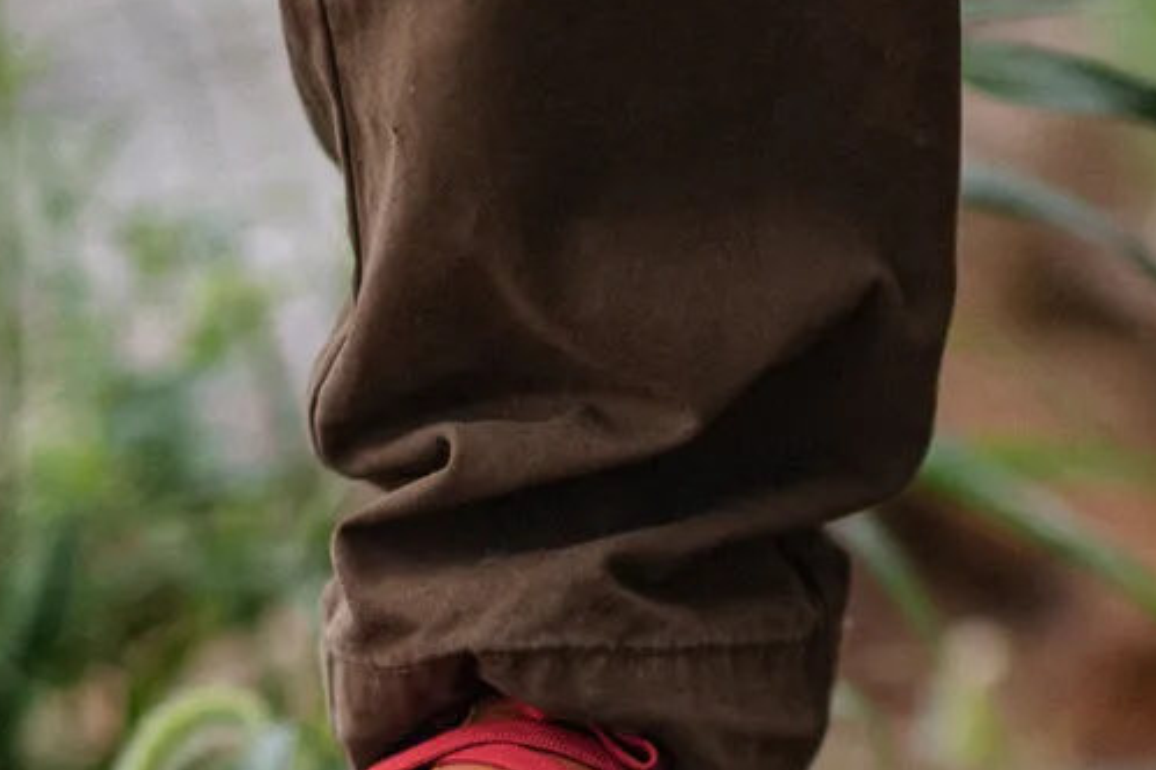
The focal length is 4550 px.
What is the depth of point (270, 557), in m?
2.32
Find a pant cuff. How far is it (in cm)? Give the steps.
Pixel: (613, 689)
Edges: (333, 689), (827, 708)
Size in the image = √((827 − 333)² + (708 − 689)²) = 494 px
Real size ≈ 18.4 cm
Distance from the camera = focal length × real size ÷ size in the image = 4550 × 18.4 ÷ 494 = 169.5 cm
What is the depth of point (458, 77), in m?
1.62
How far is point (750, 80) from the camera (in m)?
1.65
